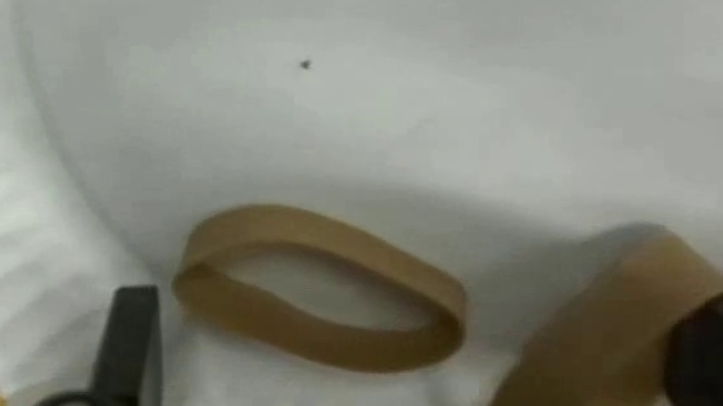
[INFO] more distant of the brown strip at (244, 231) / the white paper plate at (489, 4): brown strip
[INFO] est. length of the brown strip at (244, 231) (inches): 2
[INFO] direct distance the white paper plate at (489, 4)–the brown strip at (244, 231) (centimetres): 6
